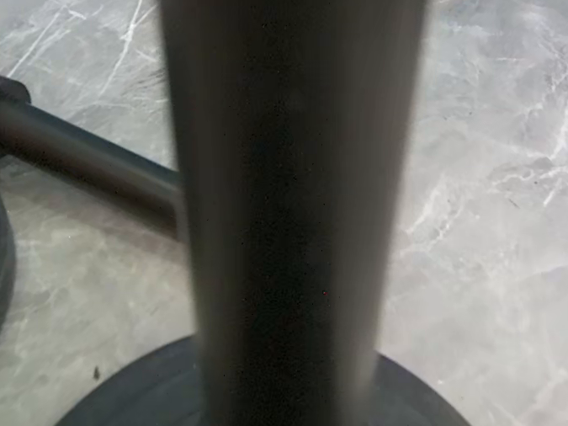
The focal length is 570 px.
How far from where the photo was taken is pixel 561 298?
0.591 ft

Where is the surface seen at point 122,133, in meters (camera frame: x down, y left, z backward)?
(-0.028, 0.060, -0.207)

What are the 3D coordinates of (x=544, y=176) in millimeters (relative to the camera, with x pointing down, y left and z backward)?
(-14, -100, -218)

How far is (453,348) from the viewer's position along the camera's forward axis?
0.17 meters

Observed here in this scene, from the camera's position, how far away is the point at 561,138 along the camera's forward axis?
0.23 metres

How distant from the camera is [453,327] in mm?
170

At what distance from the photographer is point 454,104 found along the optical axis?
9.59 inches

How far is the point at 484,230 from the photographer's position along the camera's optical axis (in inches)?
7.71

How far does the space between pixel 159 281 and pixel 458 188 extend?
0.360 feet

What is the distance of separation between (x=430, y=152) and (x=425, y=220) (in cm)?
3.5

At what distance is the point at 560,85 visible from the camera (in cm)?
26.3

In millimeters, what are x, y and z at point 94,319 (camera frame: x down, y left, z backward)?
(25, 50, -158)

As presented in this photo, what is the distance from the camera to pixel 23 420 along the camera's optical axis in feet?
0.46

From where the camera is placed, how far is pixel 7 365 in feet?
0.48

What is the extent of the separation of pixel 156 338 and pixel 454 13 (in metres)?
0.24
